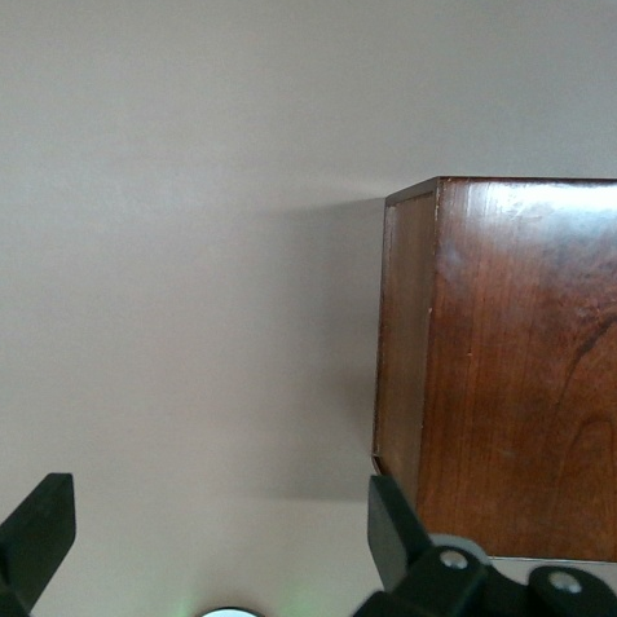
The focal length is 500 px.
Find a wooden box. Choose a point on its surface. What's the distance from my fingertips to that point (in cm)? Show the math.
Where the fingertips would meet: pixel (220, 501), depth: about 16.4 cm
Wooden box: pixel (520, 402), depth: about 43.8 cm
Ahead = object depth - fingertip depth = 43.8 - 16.4 = 27.4 cm
Right of the fingertips: about 24.6 cm
Down from the fingertips: about 1.7 cm
Total distance = sqrt(ahead^2 + right^2 + down^2) = sqrt(27.4^2 + 24.6^2 + 1.7^2) = 36.9 cm
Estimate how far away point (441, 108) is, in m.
0.606
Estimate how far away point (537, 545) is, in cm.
45.5
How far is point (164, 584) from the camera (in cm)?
71.7
